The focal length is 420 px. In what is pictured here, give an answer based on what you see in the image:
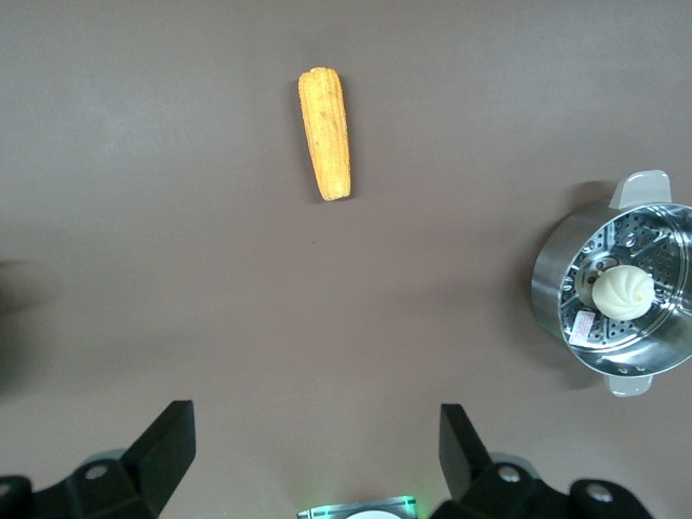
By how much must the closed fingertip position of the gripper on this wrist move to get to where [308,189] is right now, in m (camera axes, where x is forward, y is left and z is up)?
(0.393, 0.042, 0.155)

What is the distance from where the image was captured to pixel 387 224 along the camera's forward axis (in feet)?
1.884

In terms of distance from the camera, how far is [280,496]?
2.191 feet

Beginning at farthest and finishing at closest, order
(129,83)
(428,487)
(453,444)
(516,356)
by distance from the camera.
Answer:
(428,487) → (516,356) → (129,83) → (453,444)

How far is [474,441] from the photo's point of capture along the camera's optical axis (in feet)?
0.396

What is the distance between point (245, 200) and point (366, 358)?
0.284 metres

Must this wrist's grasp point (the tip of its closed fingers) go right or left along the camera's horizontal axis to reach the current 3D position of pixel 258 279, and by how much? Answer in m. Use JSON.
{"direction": "left", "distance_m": 0.114}

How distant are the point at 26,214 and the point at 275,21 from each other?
405mm

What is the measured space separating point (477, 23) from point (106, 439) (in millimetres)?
782

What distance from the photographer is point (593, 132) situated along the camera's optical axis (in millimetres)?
561

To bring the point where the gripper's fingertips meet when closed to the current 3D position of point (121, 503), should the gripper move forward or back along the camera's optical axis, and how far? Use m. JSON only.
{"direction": "back", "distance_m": 0.070}

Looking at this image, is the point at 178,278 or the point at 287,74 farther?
the point at 178,278

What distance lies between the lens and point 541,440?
0.673m

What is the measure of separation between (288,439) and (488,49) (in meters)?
0.620

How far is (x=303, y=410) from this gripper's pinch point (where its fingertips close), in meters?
0.502

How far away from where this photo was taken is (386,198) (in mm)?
566

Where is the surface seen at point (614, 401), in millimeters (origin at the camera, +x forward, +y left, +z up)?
(665, -426, -225)

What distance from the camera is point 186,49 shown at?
1.661ft

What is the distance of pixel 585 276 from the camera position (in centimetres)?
60.7

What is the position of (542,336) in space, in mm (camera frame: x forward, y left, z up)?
(629, -292, -114)

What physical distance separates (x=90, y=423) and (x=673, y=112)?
3.073 ft

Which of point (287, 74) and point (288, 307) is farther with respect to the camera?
point (288, 307)

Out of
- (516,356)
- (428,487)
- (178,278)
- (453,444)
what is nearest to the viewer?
(453,444)

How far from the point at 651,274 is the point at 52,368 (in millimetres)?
878

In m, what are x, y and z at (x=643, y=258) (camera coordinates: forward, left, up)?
(0.604, -0.430, 0.003)

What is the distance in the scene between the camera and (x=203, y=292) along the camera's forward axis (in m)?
0.580
